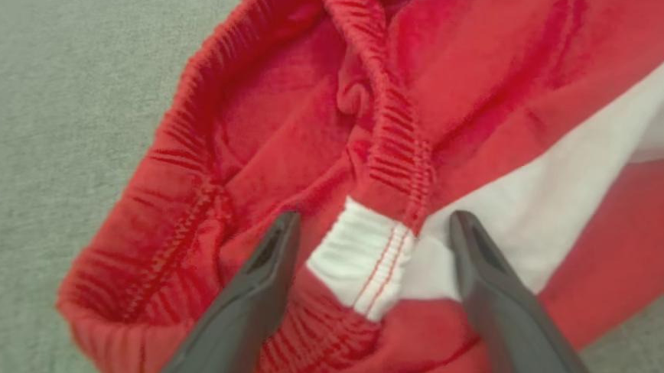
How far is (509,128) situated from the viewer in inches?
4.20

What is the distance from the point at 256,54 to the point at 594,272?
4.88 inches

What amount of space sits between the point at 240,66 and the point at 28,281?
0.294ft

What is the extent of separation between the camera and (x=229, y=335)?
69mm

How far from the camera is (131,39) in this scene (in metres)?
0.170

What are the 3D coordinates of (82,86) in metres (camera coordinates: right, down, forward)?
(-0.097, -0.039, 0.154)

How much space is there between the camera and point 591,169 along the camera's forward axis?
0.087 meters

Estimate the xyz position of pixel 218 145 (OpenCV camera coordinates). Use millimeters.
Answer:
(-35, -13, 119)

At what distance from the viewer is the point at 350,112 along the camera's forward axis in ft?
0.385

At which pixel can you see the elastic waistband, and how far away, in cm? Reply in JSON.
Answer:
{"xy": [370, 264], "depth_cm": 8.8}

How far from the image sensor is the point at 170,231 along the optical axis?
0.328 ft

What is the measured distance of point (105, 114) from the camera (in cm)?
14.3

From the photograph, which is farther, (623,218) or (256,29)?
(256,29)

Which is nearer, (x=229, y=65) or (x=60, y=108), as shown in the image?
(x=229, y=65)

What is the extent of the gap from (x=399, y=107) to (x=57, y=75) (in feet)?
0.474

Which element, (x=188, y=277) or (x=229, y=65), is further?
(x=229, y=65)

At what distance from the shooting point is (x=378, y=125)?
0.325 feet

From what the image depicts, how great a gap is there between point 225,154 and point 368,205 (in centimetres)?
5.2
